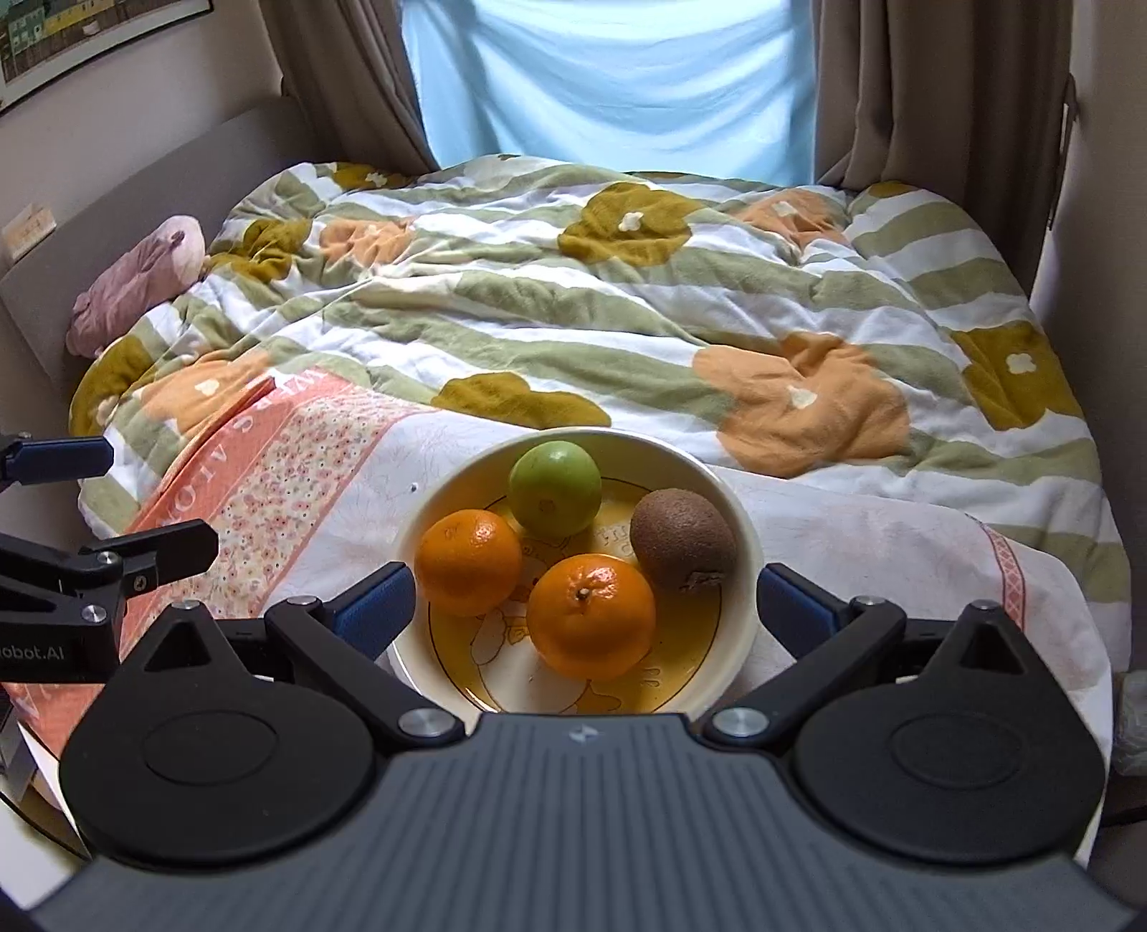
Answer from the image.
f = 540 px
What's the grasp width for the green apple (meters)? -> 0.055
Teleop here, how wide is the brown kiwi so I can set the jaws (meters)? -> 0.051
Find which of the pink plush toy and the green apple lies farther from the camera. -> pink plush toy
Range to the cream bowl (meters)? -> 0.268
